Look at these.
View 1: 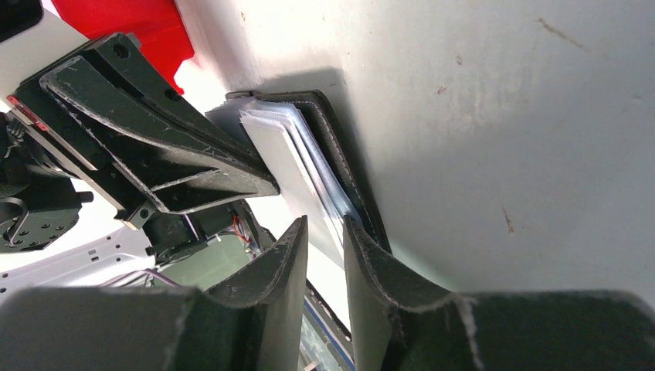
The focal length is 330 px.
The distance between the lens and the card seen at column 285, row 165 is 165 millimeters.
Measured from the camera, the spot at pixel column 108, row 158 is 185 millimeters away.
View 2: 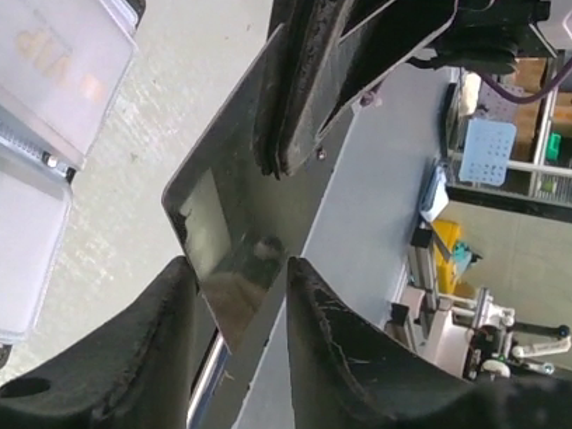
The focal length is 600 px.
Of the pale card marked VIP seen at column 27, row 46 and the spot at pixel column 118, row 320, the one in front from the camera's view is the spot at pixel column 118, row 320.
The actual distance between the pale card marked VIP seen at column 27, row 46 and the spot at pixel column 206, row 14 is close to 129 millimeters.
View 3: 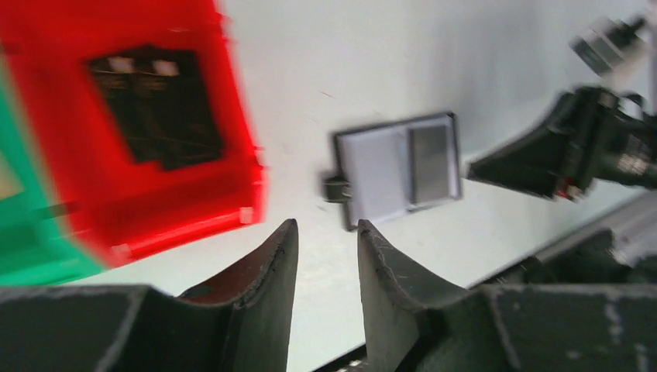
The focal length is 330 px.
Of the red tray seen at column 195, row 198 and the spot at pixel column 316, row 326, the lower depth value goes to the red tray seen at column 195, row 198.
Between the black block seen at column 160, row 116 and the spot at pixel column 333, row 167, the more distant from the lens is the spot at pixel column 333, row 167.
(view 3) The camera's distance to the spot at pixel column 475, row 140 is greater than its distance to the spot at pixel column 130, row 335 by 380 millimeters.
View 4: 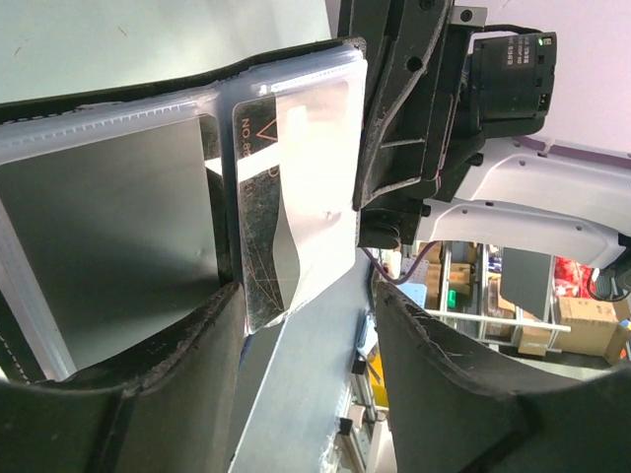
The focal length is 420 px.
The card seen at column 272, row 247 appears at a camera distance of 156 millimeters.
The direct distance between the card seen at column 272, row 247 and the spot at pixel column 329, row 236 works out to 32 millimeters.
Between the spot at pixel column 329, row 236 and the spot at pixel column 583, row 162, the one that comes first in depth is the spot at pixel column 329, row 236.
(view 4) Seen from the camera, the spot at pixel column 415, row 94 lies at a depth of 235 millimeters.
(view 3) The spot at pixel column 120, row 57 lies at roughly 253 millimeters from the camera.
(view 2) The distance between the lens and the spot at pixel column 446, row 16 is 183 millimeters.
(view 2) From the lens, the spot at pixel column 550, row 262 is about 4334 millimeters away.
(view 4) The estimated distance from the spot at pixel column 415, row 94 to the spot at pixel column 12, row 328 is 212 millimeters.
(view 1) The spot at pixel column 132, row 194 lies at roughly 208 millimeters from the camera.
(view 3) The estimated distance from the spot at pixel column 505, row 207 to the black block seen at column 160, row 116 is 422 millimeters.
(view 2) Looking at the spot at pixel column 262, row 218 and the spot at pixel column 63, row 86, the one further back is the spot at pixel column 63, row 86.
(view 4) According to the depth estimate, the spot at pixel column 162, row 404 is 68 millimeters from the camera.
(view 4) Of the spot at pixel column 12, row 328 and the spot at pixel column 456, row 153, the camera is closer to the spot at pixel column 12, row 328.
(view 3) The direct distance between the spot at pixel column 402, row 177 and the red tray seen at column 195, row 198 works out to 210 millimeters.
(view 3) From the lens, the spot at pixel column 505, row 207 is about 445 millimeters away.
